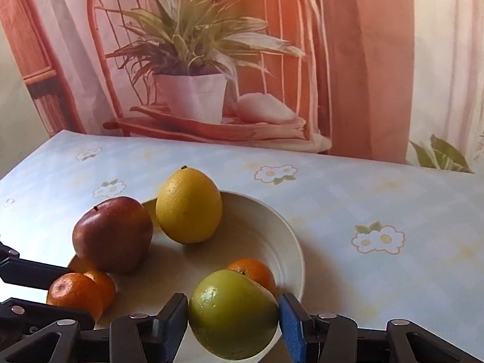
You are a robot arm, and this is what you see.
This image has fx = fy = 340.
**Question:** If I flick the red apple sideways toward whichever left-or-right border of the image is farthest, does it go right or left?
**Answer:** right

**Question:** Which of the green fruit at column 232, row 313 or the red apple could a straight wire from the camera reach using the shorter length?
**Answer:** the green fruit

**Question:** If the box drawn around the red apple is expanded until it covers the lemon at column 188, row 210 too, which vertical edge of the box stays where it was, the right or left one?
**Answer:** left

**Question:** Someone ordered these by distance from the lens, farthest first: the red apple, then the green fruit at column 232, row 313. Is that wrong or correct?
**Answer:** correct

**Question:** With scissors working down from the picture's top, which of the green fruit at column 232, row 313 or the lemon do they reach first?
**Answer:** the lemon

